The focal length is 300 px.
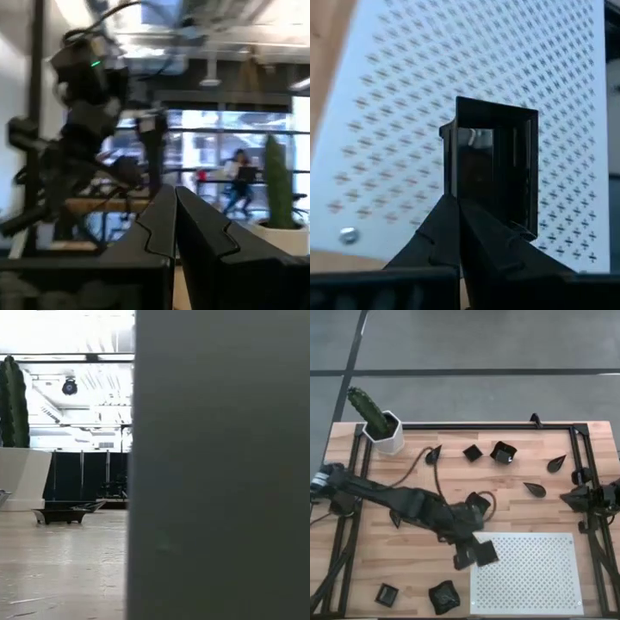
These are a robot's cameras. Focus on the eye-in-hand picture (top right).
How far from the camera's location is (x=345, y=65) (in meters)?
0.179

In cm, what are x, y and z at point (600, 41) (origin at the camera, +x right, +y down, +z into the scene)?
(13.2, -11.2, 31.1)

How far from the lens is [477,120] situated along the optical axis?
5.42 inches

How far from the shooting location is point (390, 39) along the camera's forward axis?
0.650 ft

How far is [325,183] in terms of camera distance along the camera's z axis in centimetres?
15.7

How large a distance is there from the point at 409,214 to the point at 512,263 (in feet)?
0.401

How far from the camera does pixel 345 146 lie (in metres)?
0.167

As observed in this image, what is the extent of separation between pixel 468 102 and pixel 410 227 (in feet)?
0.290

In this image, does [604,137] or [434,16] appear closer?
[434,16]

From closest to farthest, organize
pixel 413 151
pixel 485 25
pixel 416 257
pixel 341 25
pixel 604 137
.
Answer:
1. pixel 416 257
2. pixel 413 151
3. pixel 485 25
4. pixel 604 137
5. pixel 341 25

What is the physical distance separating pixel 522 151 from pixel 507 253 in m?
0.083

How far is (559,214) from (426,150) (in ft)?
0.374

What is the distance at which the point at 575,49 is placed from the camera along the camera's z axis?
11.43 inches

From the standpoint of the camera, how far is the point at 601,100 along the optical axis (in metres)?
0.289

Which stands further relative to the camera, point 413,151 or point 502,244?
point 413,151

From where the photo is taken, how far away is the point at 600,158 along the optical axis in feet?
0.881

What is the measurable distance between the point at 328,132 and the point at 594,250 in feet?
0.693

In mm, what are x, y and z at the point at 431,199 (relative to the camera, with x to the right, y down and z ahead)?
(-21, 28, 186)

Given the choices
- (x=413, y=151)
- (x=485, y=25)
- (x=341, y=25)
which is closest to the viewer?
(x=413, y=151)

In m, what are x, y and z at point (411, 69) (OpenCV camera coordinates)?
(-0.037, -0.058, 0.201)

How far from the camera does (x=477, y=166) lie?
141 millimetres

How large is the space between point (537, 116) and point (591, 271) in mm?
156

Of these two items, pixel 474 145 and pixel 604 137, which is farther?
pixel 604 137
